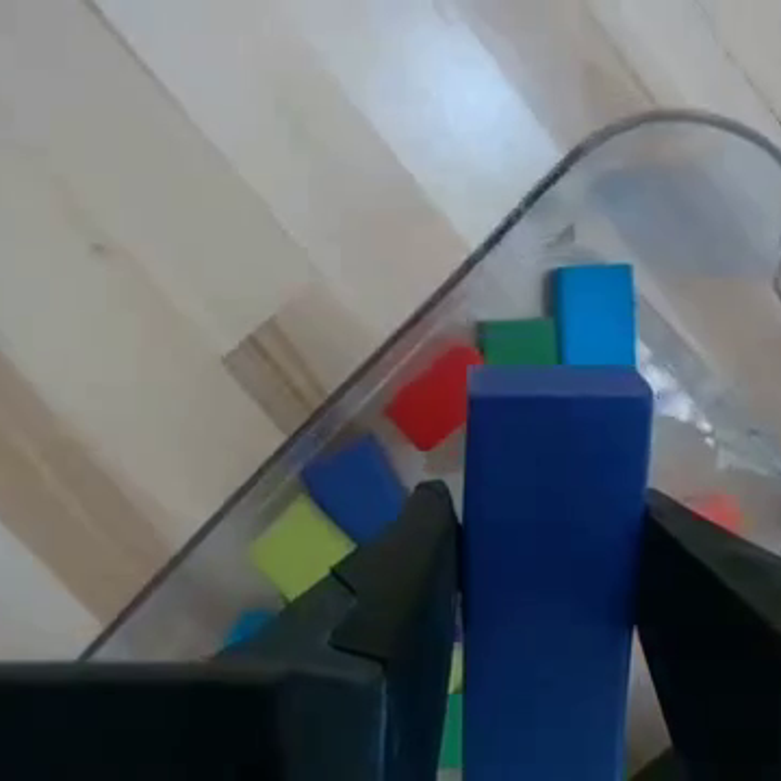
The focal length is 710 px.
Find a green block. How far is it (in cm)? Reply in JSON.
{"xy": [517, 343], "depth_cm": 22.4}
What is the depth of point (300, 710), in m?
0.039
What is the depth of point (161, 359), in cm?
23.0
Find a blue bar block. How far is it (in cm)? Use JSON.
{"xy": [352, 484], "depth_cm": 22.3}
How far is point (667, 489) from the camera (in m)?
0.252
